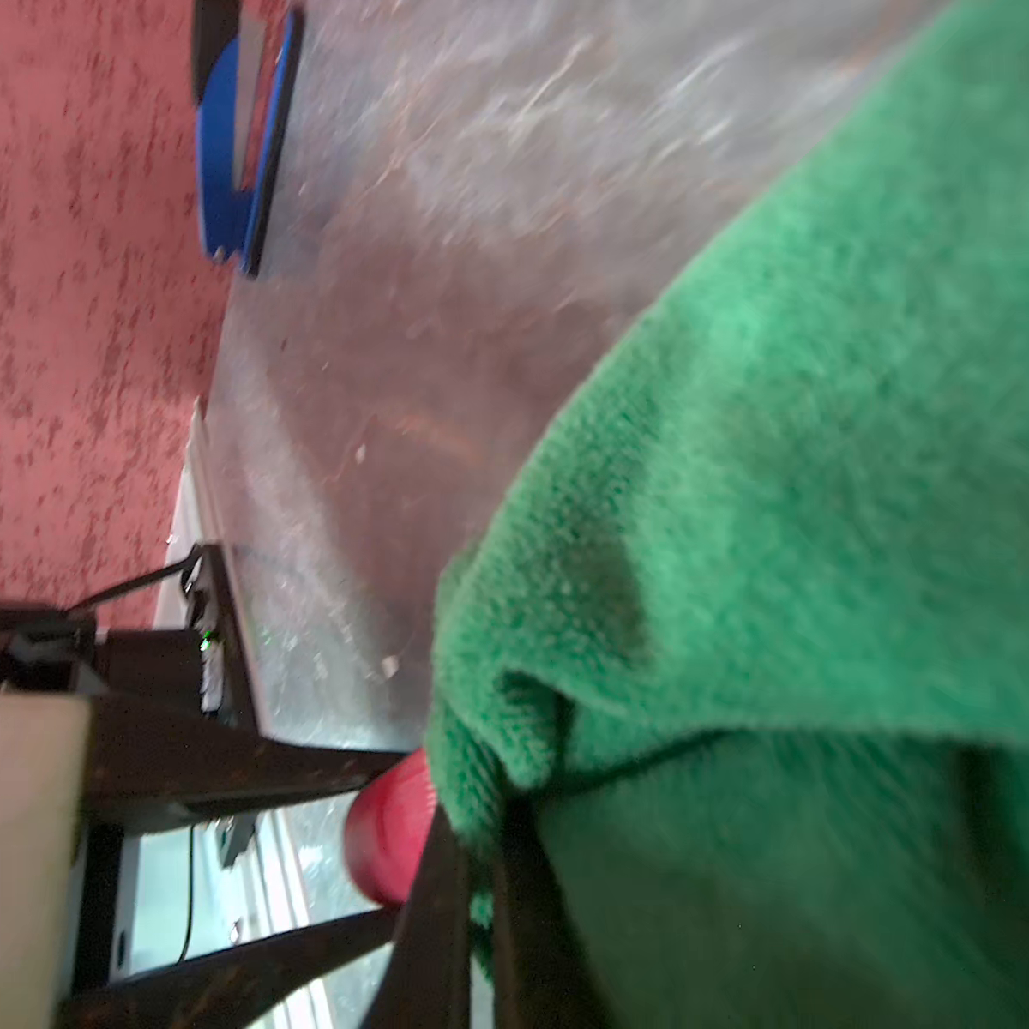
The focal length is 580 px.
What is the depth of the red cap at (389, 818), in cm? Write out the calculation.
True size ≈ 3.4 cm
Endpoints: (367, 896), (408, 756)
Size in pixels = √((408 - 367)² + (896 - 756)²) = 146 px
Depth = focal length × true size / size in pixels = 580 × 3.4 / 146 = 13.5 cm
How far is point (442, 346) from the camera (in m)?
0.185
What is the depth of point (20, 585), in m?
0.599
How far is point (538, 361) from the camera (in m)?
0.145
